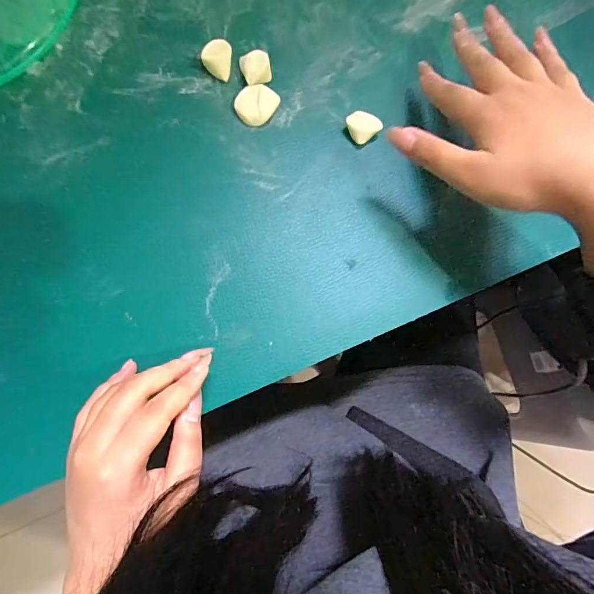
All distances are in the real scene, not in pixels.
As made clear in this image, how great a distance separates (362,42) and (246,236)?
0.19 metres

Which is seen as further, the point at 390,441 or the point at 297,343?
the point at 390,441

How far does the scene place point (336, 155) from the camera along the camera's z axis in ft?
1.10

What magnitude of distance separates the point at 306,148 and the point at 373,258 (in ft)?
0.34

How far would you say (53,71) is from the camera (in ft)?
1.06

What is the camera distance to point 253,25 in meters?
0.34

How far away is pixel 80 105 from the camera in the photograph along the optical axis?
0.32 metres

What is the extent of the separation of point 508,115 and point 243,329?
22.4 centimetres

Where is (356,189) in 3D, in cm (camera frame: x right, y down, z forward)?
(4.8, -8.6, 33.5)

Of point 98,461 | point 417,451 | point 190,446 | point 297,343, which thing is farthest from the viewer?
point 417,451

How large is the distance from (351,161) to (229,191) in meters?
0.10

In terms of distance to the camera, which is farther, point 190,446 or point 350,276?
point 350,276

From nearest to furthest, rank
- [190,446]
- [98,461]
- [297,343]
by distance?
1. [98,461]
2. [190,446]
3. [297,343]

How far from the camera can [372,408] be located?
0.43 m

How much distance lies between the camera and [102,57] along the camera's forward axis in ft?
1.08

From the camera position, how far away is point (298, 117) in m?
0.34

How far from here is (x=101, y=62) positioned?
328 millimetres

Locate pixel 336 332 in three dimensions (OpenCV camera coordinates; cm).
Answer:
(3.1, 2.9, 31.5)

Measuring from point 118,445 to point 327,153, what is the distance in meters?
0.26

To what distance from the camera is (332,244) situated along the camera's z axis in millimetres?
328

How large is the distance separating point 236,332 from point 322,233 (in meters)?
0.10

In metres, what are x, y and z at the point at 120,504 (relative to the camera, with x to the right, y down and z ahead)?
(-0.098, 0.115, 0.214)

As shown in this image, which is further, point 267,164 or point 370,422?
point 370,422
